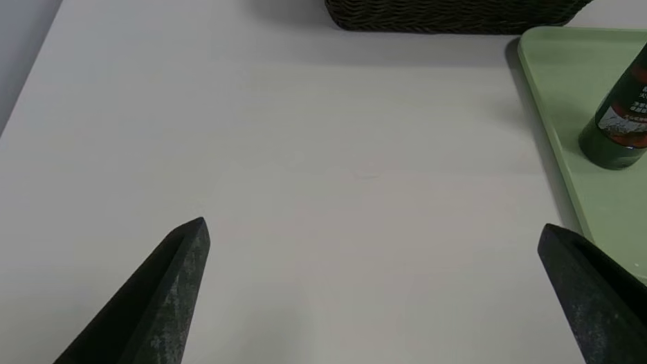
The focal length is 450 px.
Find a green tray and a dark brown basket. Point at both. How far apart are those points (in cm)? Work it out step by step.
Green tray: at (630, 203), depth ~ 33.2 cm
Dark brown basket: at (495, 14), depth ~ 40.6 cm
Gap in the image plane ~ 19.6 cm
Depth gap = 40.6 - 33.2 = 7.4 cm
Total distance = sqrt(gap in the image plane**2 + depth gap**2) = sqrt(19.6**2 + 7.4**2) = 21.0 cm
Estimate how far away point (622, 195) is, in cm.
33.5
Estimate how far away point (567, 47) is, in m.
0.422
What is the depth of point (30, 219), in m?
0.297
